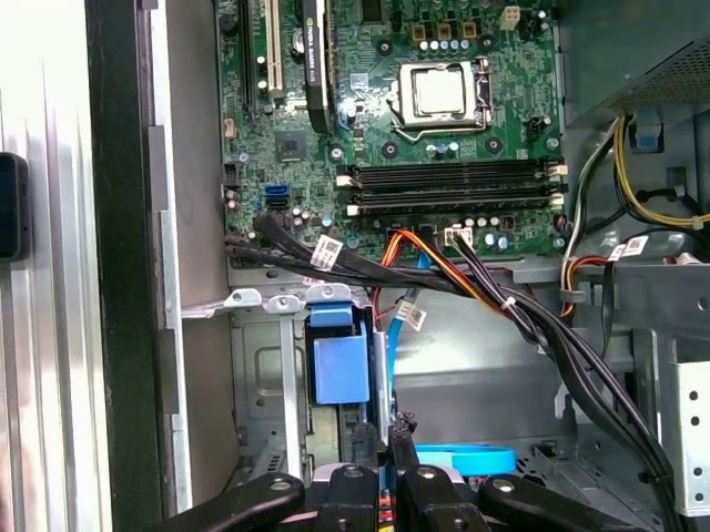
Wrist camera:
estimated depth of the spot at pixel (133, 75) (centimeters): 16
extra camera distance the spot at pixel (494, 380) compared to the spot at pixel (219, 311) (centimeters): 16
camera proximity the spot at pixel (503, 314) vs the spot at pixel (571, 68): spot at pixel (503, 314)
